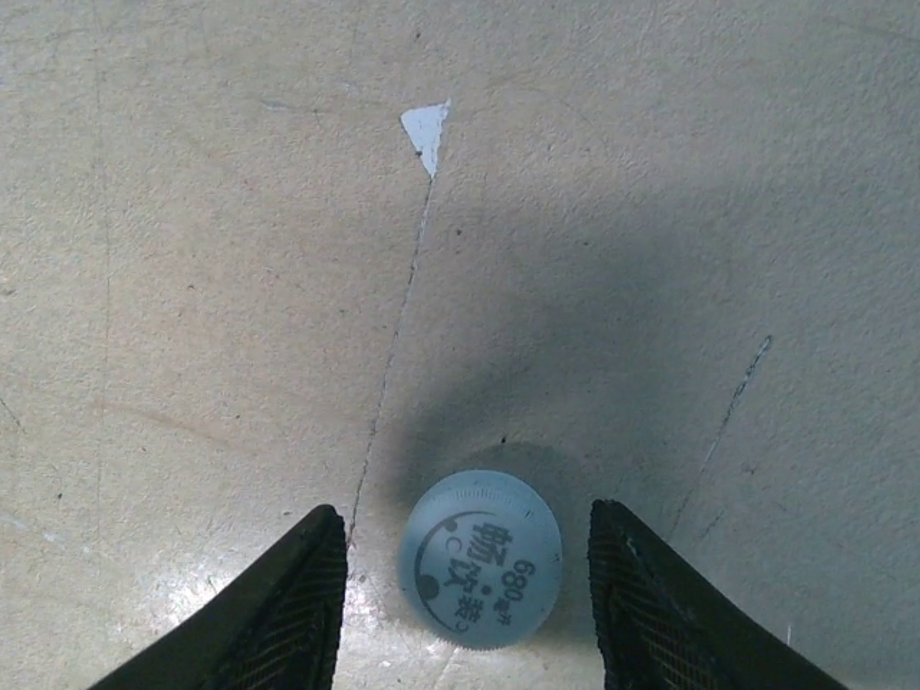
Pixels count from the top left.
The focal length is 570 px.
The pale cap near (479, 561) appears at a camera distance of 3.8 in.
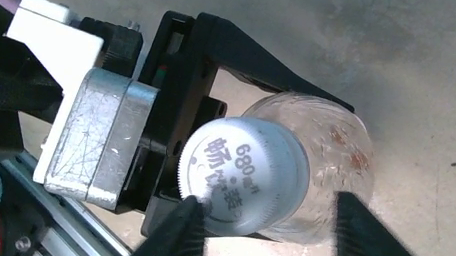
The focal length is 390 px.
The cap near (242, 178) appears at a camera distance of 3.8 in.
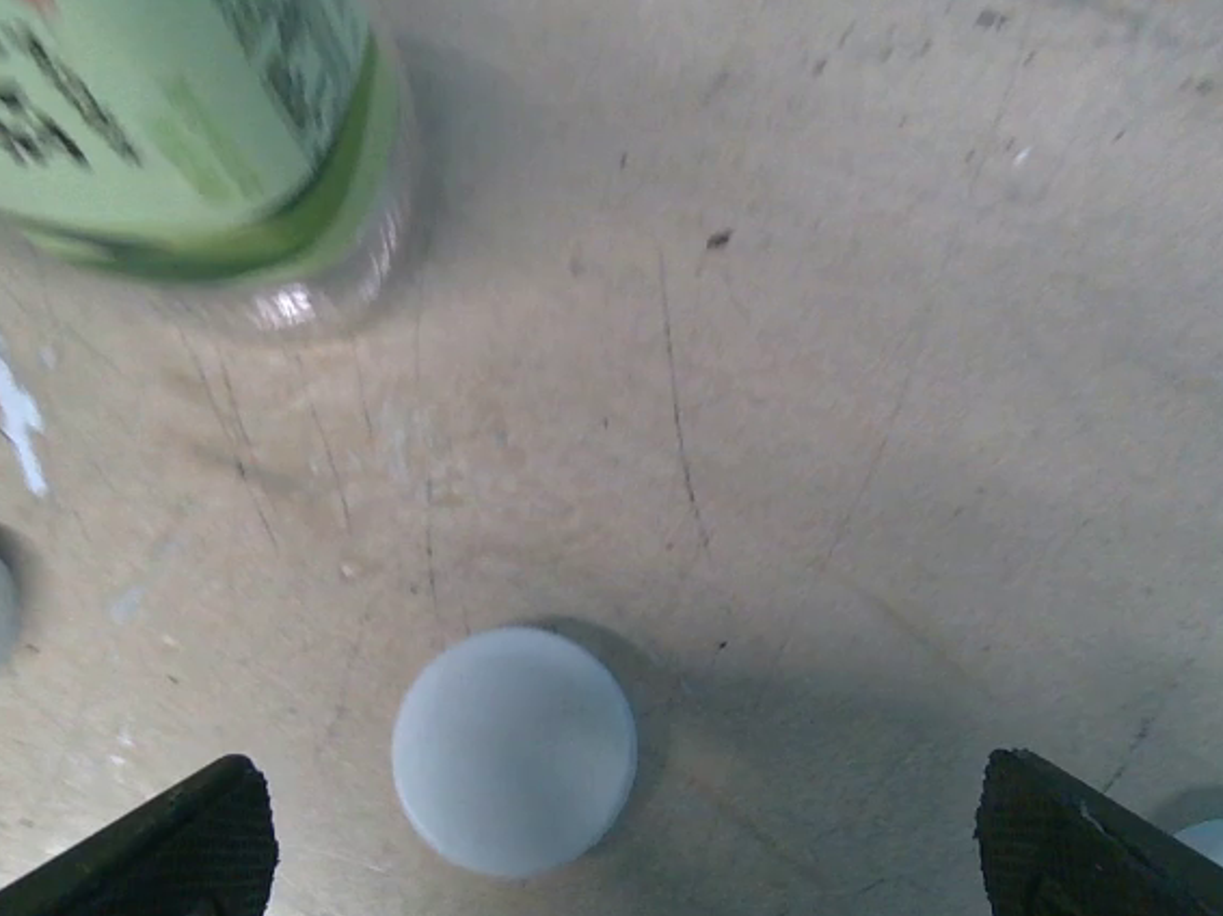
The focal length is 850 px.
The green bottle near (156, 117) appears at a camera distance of 4.1 in.
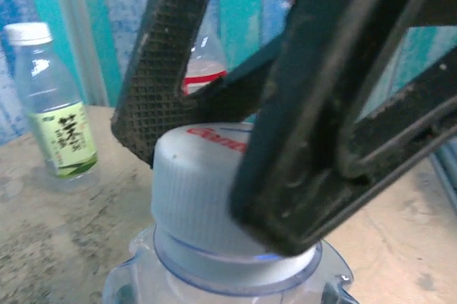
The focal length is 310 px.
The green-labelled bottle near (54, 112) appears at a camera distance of 14.0 in.
